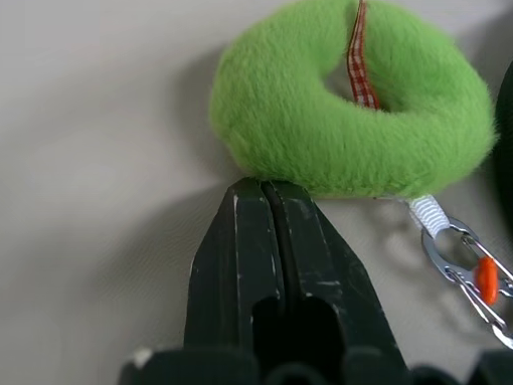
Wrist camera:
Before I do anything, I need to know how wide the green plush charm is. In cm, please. around 6.6 cm
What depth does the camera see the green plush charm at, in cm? around 8.4 cm
